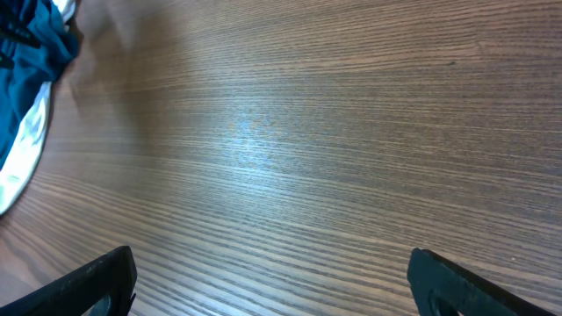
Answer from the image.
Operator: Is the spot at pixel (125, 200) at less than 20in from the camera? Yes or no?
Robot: yes
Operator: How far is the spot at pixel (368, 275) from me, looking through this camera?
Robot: roughly 184mm
